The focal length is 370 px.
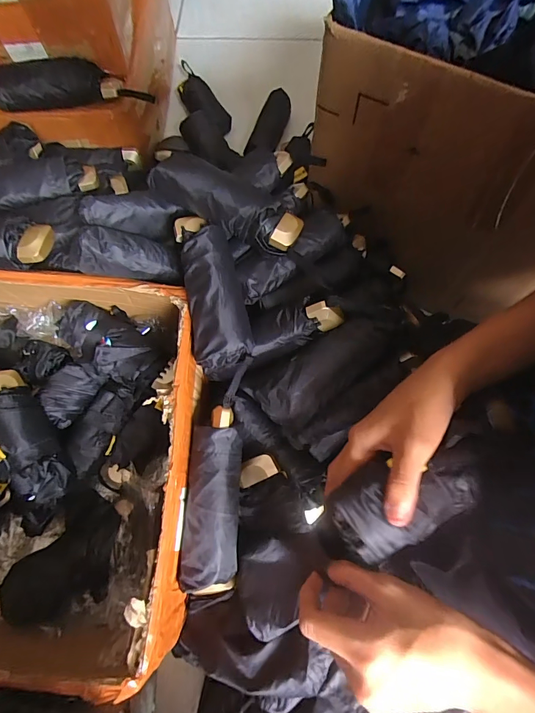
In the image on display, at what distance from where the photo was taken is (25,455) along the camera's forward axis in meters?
0.419

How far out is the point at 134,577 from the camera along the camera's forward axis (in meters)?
0.395

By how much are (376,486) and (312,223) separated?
1.002ft

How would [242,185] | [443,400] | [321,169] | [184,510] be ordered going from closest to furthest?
[443,400]
[184,510]
[242,185]
[321,169]

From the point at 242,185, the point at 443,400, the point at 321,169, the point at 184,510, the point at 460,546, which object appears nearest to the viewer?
the point at 443,400

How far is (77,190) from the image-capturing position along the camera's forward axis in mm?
493

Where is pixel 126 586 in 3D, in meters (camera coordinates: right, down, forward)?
(-0.148, 0.243, 0.389)

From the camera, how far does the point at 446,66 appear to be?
0.327 m

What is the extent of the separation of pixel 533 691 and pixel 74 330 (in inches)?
21.11

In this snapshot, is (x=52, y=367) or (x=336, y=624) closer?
(x=336, y=624)

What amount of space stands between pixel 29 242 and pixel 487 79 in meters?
0.475

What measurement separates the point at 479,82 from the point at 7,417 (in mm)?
583

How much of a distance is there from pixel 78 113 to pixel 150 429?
45.5 cm

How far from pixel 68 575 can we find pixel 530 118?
26.31 inches

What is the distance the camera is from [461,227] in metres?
0.459

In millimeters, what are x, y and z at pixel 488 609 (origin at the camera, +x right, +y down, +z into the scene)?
(199, 228, 332)

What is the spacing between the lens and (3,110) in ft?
1.660

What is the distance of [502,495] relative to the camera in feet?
0.988

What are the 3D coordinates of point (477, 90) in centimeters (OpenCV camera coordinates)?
(18.7, -23.7, 32.8)

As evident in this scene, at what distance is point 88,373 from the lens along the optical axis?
1.638 feet

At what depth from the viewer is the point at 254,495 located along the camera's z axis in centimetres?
39.2

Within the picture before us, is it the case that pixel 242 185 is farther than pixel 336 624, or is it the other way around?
pixel 242 185

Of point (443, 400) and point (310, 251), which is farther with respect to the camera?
point (310, 251)
